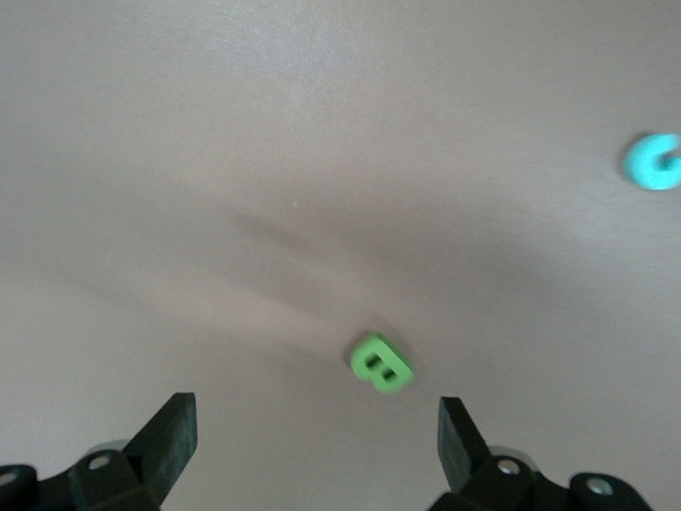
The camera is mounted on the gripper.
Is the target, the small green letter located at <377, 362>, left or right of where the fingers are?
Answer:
Pretty sure it's right.
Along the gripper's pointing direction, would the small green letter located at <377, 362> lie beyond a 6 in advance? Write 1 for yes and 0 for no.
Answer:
0
